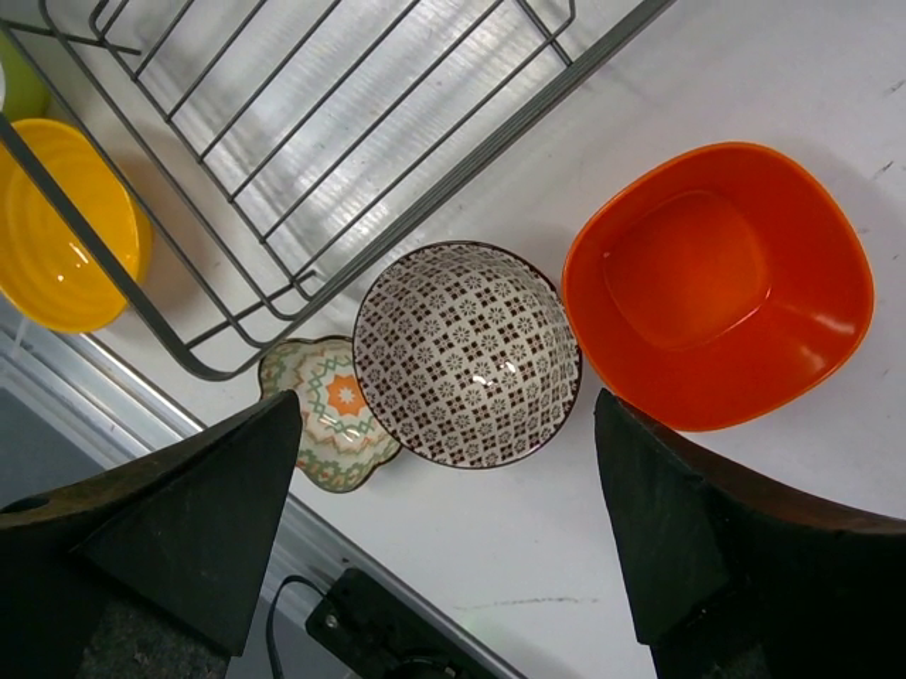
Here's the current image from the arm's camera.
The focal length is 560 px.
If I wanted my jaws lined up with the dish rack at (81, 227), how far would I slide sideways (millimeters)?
170 millimeters left.

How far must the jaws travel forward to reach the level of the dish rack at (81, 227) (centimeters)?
Around 11.6 centimeters.

